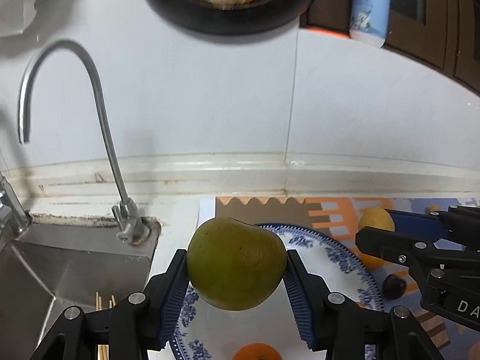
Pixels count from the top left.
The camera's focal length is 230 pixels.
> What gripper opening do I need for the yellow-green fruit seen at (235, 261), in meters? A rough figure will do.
Approximately 0.04 meters.
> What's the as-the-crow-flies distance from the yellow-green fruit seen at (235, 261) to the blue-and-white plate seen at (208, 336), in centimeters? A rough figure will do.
Best guess: 14 centimeters.
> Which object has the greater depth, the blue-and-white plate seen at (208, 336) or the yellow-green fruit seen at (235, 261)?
The blue-and-white plate is the more distant one.
